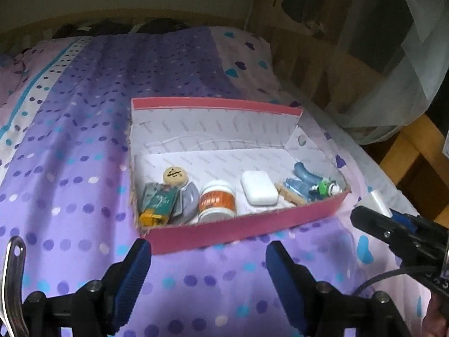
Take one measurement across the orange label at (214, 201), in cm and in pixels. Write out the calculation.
Physical size ≈ 3.6 cm
Opposite edges: (199, 201), (234, 201)
Size in the image = 234 - 199 = 35 px
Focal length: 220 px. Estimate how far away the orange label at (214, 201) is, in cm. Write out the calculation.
Depth = focal length * physical size / size in the image = 220 * 3.6 / 35 = 22.6 cm
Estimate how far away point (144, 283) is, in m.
0.176
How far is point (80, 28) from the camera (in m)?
0.845
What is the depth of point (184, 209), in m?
0.226
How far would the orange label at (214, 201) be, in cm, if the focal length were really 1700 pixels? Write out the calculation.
Depth = focal length * physical size / size in the image = 1700 * 3.6 / 35 = 174.9 cm
